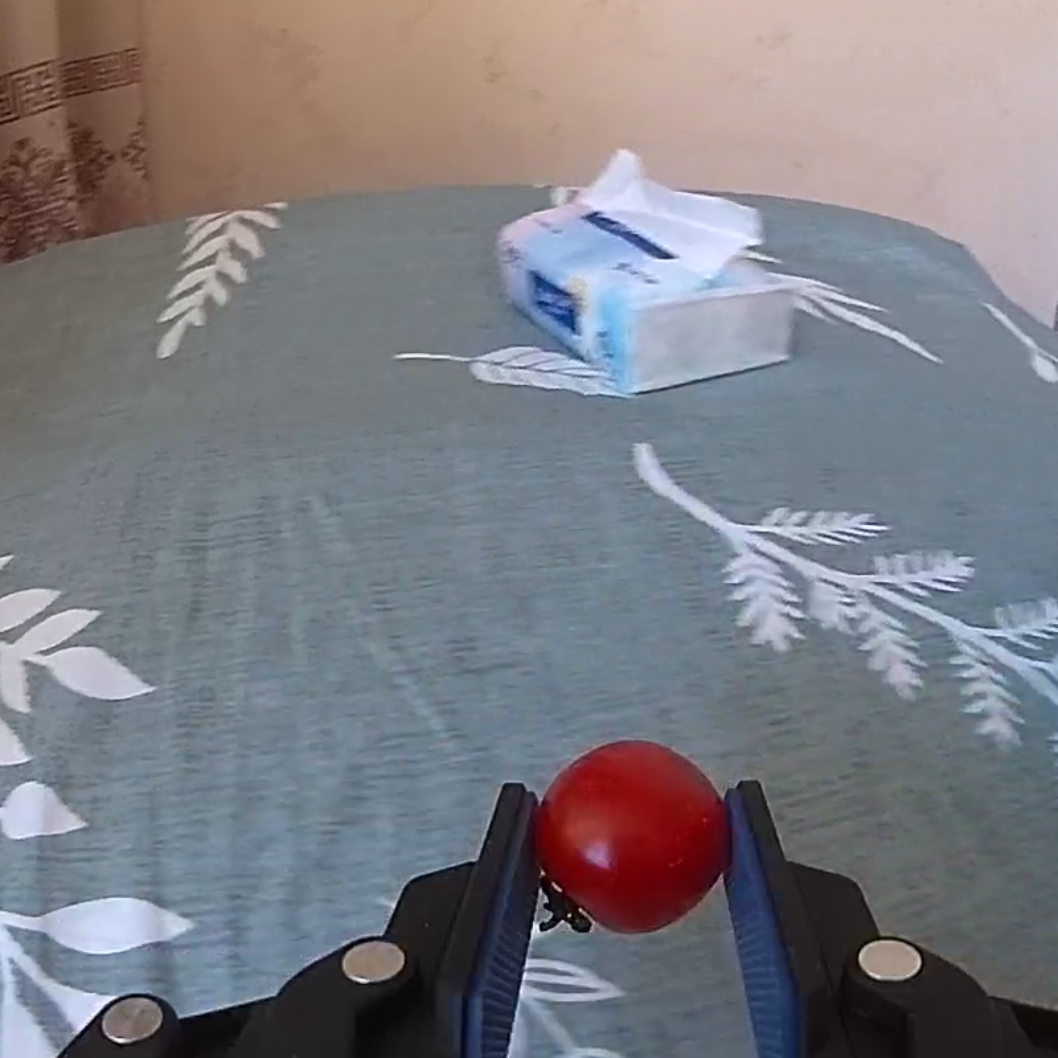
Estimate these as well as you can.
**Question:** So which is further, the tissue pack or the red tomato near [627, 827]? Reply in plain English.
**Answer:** Ranking the tissue pack and the red tomato near [627, 827] by depth, the farther comes out as the tissue pack.

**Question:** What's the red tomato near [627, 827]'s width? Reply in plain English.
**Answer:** Edge to edge, the red tomato near [627, 827] spans 2.7 cm.

